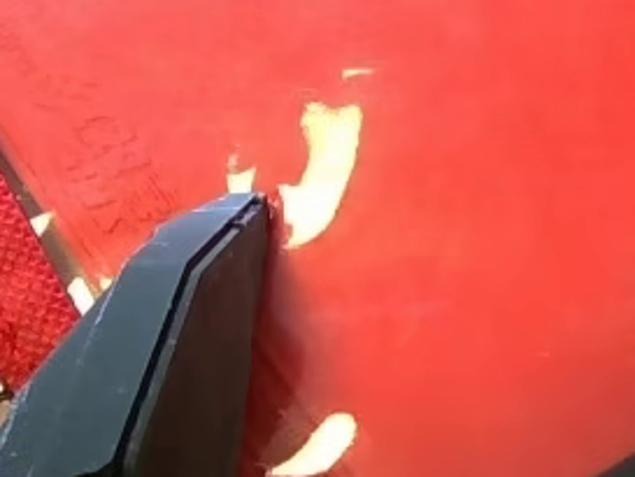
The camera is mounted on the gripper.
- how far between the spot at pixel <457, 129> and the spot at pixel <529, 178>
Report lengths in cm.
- 1.3 cm
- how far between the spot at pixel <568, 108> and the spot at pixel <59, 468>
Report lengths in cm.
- 8.6 cm
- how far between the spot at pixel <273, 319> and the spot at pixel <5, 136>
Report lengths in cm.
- 4.4 cm
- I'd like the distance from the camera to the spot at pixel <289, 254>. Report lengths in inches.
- 4.9 in
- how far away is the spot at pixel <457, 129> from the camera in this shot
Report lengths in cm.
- 13.0 cm
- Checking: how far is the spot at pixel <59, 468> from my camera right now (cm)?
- 7.5 cm
